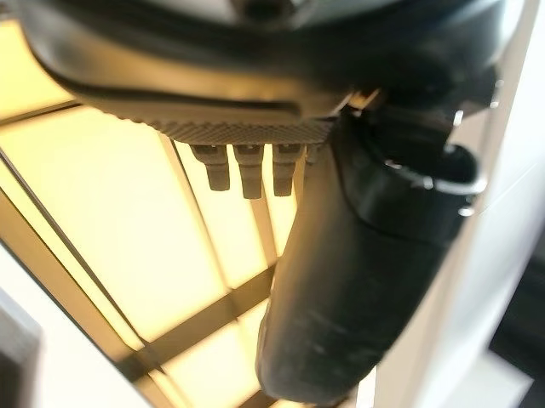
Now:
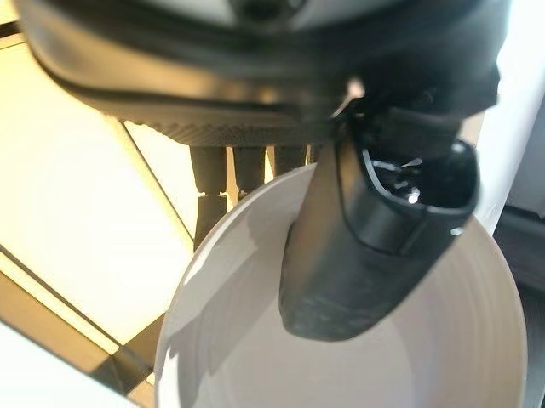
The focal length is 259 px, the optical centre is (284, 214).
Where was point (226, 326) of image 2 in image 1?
hidden
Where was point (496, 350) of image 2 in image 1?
out of view
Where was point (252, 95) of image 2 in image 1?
on the gripper
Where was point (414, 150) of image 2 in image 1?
on the gripper
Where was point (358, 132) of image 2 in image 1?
on the gripper
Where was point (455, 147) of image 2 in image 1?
on the gripper
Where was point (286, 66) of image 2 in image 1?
on the gripper
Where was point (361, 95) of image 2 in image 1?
on the gripper
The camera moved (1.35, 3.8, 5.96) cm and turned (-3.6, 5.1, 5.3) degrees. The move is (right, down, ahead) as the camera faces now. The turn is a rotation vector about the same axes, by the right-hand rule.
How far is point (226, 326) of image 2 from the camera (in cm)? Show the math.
In image 1: hidden, so can't triangulate
Depth: about 11.9 cm
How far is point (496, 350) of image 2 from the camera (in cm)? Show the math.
In image 1: out of view, so can't triangulate
Depth: about 12.9 cm
